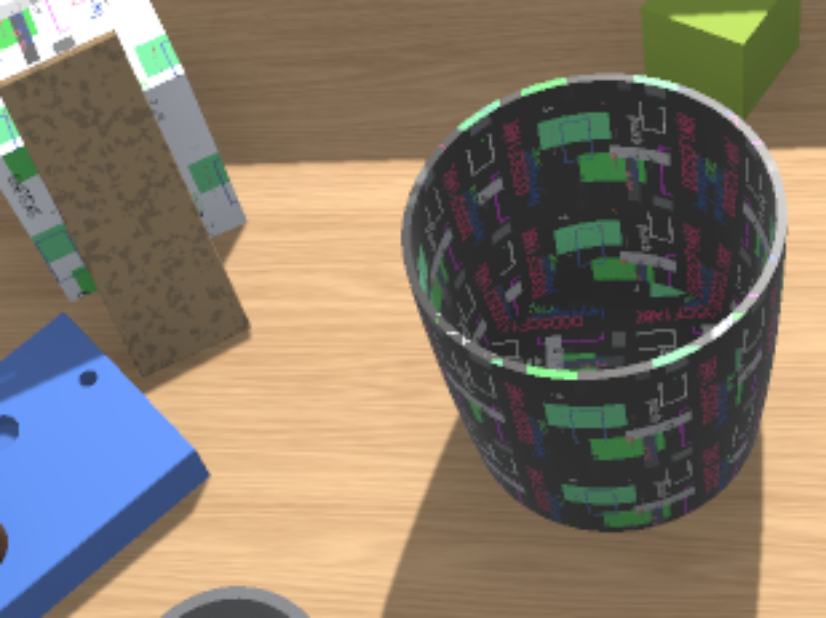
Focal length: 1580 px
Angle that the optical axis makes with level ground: 54 degrees
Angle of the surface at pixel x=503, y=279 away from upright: 5 degrees
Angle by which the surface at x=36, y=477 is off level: 0 degrees
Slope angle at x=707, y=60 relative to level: 90 degrees
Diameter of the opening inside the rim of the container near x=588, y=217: 102 mm
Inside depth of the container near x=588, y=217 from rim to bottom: 96 mm
